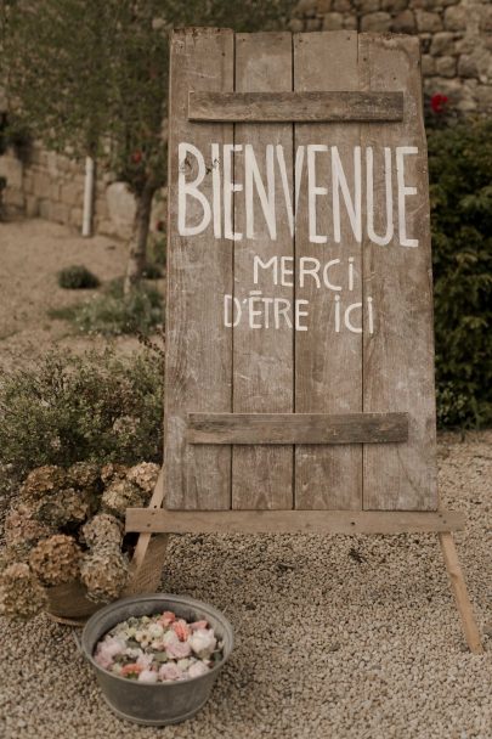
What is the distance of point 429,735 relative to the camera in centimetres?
266

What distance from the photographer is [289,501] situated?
2.94 meters

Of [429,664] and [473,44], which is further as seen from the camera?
[473,44]

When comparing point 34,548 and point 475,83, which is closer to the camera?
point 34,548

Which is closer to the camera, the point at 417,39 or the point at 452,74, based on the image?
the point at 417,39

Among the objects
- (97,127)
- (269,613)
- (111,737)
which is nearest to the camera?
(111,737)

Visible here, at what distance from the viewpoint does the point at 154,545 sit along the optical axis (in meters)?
3.09

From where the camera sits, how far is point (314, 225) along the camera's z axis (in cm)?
291

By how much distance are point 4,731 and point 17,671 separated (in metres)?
0.31

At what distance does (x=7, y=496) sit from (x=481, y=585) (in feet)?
6.86

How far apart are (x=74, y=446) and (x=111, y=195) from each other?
823 cm

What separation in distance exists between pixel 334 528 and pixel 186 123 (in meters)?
1.36

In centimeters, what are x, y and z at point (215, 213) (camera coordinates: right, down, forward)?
(-10, -49, 289)

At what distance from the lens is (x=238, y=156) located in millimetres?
2887

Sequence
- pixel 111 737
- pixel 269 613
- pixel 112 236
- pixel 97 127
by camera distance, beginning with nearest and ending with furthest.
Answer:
1. pixel 111 737
2. pixel 269 613
3. pixel 97 127
4. pixel 112 236

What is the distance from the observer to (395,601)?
3395 mm

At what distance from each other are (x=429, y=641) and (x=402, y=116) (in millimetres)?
1752

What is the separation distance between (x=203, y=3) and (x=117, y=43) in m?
0.81

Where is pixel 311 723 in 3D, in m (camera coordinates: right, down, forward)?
(0.19, 1.05, 2.70)

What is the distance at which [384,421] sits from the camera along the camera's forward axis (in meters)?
2.89

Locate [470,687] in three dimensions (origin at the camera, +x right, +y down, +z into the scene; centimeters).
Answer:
(71, 100, 288)

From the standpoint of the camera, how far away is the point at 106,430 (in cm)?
403

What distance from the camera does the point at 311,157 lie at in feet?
9.51
